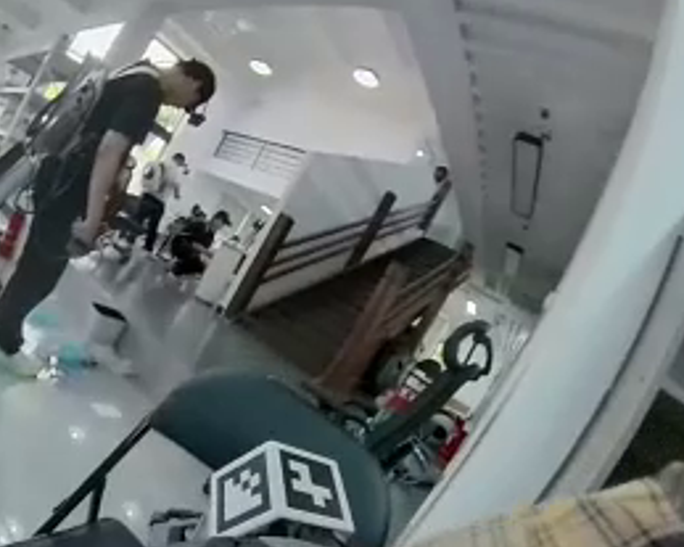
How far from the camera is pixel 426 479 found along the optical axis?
2561 millimetres

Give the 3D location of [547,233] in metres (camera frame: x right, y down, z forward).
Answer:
(2.159, -0.453, 4.222)

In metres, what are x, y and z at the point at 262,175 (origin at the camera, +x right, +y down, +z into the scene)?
(-0.922, -1.207, 4.814)

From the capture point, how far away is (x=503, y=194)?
13.380 ft

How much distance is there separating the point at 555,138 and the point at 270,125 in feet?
10.433

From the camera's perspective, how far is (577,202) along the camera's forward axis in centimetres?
348.1

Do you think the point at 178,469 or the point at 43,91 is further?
the point at 43,91

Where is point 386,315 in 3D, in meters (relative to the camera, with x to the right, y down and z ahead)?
(0.441, 0.401, 3.932)

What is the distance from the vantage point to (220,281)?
428.0 cm

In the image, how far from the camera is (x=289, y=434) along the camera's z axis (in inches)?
23.33

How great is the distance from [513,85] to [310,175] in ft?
7.668

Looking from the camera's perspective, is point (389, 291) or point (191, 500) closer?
point (191, 500)

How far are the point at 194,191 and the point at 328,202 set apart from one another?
1.682 m

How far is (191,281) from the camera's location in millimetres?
4481

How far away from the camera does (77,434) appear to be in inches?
50.26

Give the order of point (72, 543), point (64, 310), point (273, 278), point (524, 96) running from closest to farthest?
point (72, 543) → point (64, 310) → point (524, 96) → point (273, 278)

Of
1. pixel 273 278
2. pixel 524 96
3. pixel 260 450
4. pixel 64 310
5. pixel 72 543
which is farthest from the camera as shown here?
pixel 273 278

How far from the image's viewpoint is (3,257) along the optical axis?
8.482ft

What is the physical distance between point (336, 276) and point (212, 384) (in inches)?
186.30

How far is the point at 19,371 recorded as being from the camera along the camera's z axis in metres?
1.391

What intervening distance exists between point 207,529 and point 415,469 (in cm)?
272.4

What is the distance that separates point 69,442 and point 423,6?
2.959 metres

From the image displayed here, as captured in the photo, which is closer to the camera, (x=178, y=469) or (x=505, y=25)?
(x=178, y=469)
